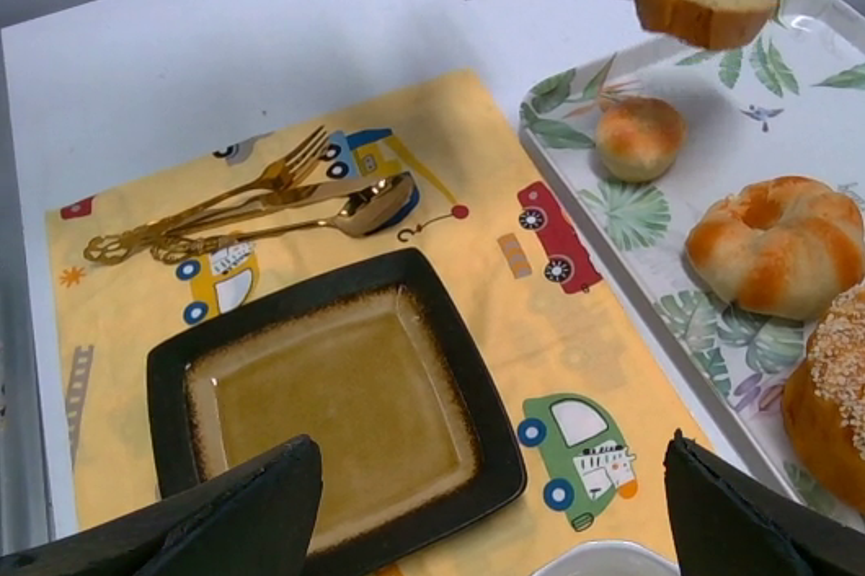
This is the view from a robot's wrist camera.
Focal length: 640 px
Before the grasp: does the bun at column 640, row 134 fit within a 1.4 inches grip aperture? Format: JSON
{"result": false}
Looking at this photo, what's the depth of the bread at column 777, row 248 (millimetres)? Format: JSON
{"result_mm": 384}
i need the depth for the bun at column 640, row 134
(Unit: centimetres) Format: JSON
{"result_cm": 44.7}
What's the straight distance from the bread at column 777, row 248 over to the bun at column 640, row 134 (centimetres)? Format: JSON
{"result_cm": 13.3}
